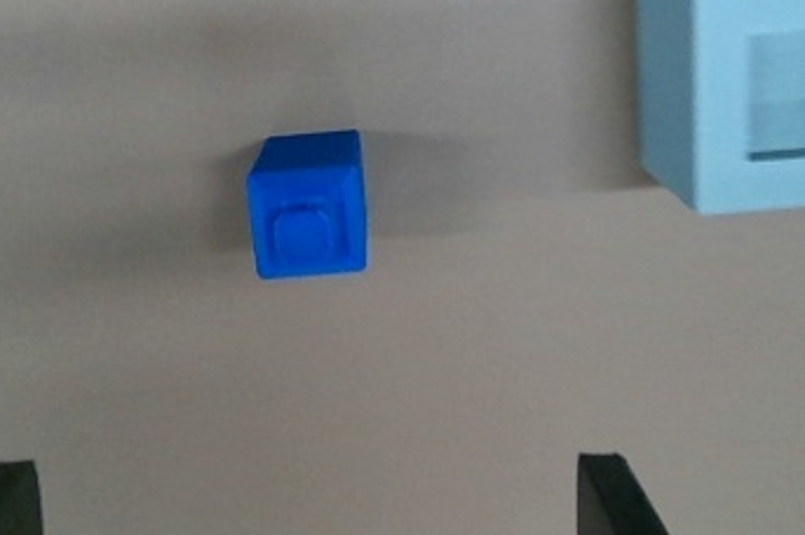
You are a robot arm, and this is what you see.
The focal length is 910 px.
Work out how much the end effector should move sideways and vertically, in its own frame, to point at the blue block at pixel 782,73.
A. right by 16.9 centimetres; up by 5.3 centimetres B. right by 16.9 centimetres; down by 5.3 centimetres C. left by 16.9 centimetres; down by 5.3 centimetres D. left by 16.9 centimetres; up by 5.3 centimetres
A. right by 16.9 centimetres; up by 5.3 centimetres
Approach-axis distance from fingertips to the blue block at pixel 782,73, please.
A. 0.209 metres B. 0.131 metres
A. 0.209 metres
